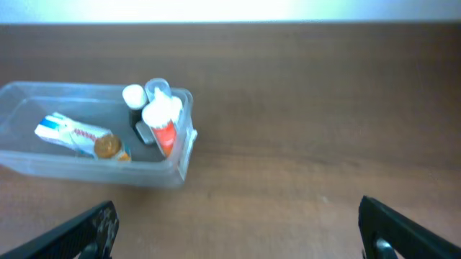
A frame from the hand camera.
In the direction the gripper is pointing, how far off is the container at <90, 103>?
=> The approach-axis offset between the TCP and the container at <90, 103> is 31.2 centimetres.
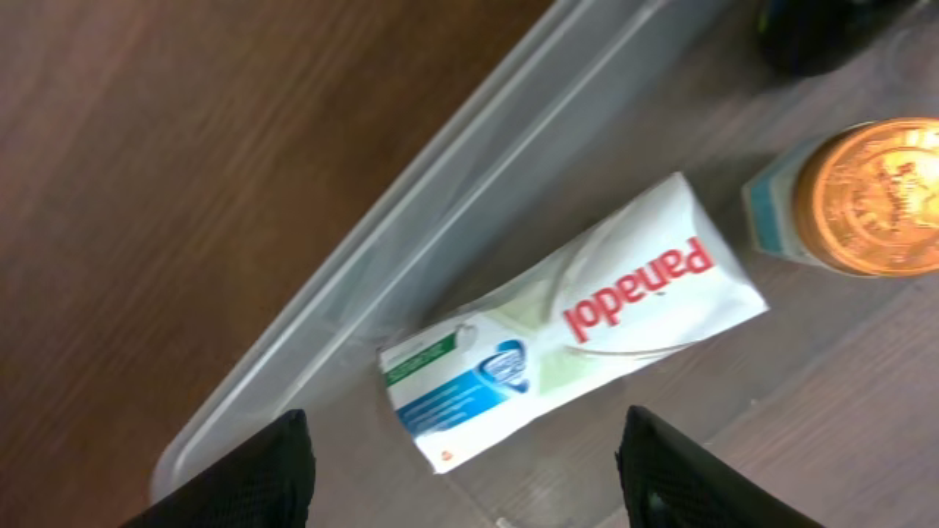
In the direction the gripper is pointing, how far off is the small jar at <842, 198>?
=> The approach-axis offset between the TCP and the small jar at <842, 198> is 4.0 centimetres.
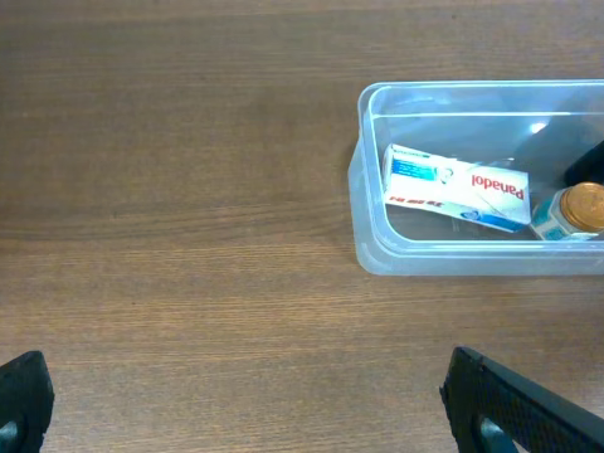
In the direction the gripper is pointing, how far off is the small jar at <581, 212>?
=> The approach-axis offset between the TCP and the small jar at <581, 212> is 21.7 centimetres.
